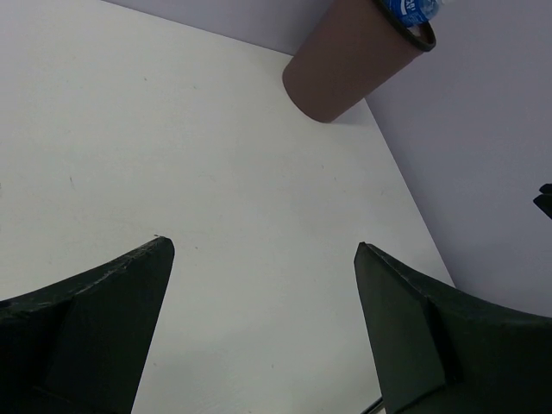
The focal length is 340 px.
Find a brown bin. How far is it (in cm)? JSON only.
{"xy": [359, 45], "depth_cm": 57.2}
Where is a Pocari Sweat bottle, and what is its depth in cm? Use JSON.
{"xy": [412, 12], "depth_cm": 51.8}
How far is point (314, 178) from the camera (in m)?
0.637
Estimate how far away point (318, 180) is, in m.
0.641
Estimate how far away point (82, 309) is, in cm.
8.2
